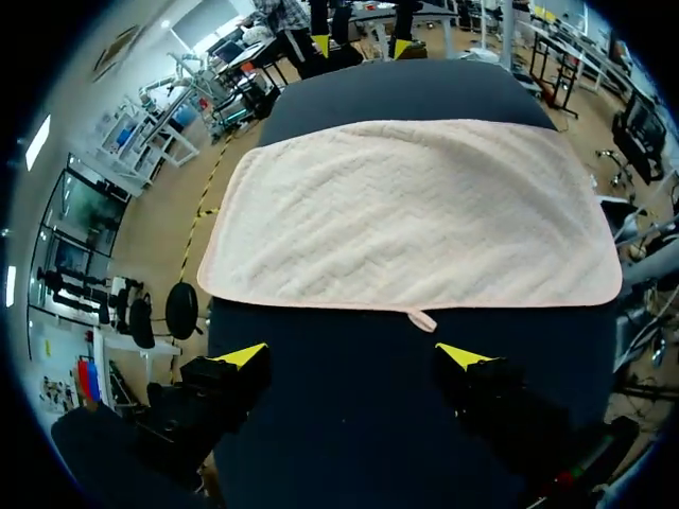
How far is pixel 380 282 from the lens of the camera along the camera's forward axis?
267 mm

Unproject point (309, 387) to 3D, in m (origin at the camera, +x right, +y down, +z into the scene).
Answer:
(-0.050, 0.161, 0.253)

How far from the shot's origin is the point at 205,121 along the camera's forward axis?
1.970 metres

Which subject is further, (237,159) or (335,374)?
(237,159)

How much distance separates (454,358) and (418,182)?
263 mm

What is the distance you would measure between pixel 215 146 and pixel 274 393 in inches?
97.28

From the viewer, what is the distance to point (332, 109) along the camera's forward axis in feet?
1.311

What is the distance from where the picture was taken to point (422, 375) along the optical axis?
22.3 cm

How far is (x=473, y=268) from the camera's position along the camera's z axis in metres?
0.240

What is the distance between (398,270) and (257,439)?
0.331 metres

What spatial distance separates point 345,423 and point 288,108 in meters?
0.646

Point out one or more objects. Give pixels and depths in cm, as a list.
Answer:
- small loop tag [422, 319]: 24.1 cm
- towel [413, 211]: 28.1 cm

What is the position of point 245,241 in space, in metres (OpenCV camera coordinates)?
(-0.168, -0.035, 0.342)

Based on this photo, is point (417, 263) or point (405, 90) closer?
point (417, 263)

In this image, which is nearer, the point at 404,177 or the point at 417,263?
the point at 417,263

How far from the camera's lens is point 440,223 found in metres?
0.267

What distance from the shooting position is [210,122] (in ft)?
6.070

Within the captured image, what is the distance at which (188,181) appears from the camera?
180.0 cm
